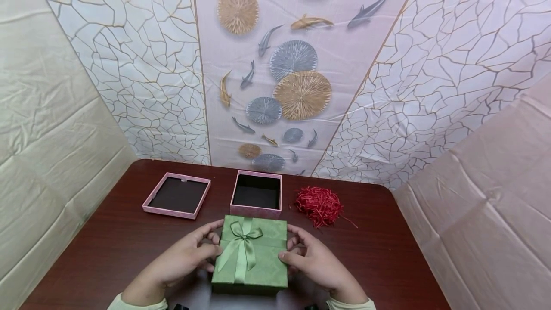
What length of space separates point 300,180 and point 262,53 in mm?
562

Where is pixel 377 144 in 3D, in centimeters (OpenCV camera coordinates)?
(34.5, -3.5, 67.3)

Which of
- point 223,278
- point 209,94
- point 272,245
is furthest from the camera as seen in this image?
point 209,94

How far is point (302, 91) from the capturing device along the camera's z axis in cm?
53.3

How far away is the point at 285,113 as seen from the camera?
23.08 inches

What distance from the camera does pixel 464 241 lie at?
20.04 inches

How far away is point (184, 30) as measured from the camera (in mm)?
435

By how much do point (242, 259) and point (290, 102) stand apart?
1.413 feet

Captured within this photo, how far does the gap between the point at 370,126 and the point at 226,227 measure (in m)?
0.496

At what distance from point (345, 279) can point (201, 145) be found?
577mm

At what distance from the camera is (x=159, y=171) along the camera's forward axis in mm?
770

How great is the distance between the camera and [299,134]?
2.126 ft

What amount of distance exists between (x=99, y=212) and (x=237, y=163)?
44.3cm

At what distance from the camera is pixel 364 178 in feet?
2.742

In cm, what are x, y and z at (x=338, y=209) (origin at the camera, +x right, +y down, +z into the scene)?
(22.2, 19.8, 67.8)

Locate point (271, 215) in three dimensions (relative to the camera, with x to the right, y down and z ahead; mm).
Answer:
(1, 199, 609)

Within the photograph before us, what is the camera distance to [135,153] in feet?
2.499

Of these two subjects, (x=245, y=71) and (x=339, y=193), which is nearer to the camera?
(x=245, y=71)

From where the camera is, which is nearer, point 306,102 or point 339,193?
point 306,102

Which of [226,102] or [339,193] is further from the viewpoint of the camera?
[339,193]

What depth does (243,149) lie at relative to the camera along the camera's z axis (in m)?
0.712

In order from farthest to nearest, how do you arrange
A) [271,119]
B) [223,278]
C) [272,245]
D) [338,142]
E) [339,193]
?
[339,193] > [338,142] > [271,119] > [272,245] > [223,278]

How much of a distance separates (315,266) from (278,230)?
0.118 meters
